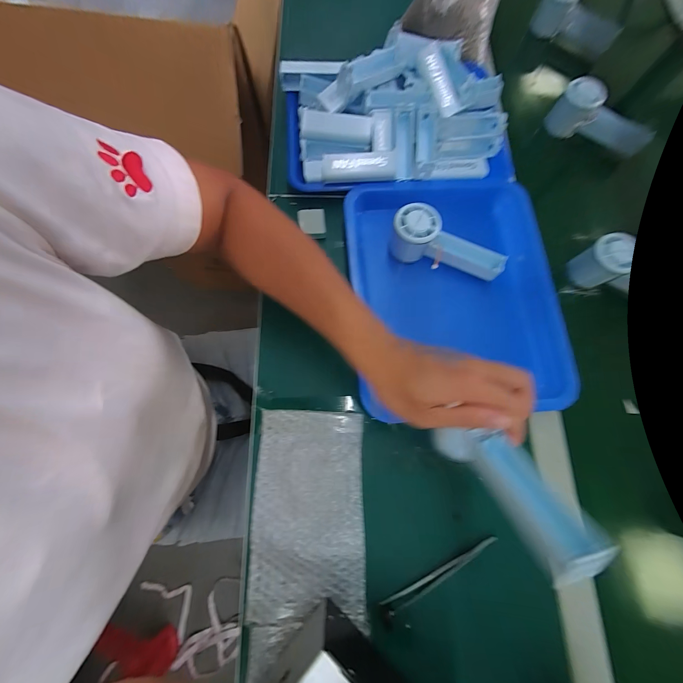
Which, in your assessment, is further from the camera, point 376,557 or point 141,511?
point 376,557

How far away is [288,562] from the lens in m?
0.318

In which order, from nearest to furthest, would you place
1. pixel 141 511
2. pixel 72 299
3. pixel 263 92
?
pixel 72 299 < pixel 141 511 < pixel 263 92

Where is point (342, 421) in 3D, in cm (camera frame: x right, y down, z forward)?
(0.1, 10.1, 36.5)

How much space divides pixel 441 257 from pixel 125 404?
1.298 ft

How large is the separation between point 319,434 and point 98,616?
243 mm

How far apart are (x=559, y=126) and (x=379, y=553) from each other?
27.70 inches

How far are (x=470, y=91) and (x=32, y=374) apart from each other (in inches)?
23.88

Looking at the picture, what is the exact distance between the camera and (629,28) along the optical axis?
3.227ft

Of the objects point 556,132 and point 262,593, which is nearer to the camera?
point 262,593

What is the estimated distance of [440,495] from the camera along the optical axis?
1.142ft

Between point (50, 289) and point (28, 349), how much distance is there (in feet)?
0.122

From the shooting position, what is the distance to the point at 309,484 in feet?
1.125

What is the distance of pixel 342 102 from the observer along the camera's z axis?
0.428m

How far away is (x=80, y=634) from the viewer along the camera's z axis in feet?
0.732

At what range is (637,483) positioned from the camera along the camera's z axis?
1.271ft

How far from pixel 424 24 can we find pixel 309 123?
0.293m

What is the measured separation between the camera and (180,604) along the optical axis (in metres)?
0.935

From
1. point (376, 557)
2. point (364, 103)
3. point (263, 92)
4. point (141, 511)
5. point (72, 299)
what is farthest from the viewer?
point (263, 92)

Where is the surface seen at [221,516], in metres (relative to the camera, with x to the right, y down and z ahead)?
(-0.191, 0.278, 0.458)

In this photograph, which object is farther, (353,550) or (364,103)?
(364,103)

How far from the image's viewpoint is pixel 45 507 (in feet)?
0.613

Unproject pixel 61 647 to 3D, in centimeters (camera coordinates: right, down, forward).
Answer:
(-20.1, 22.0, 20.7)
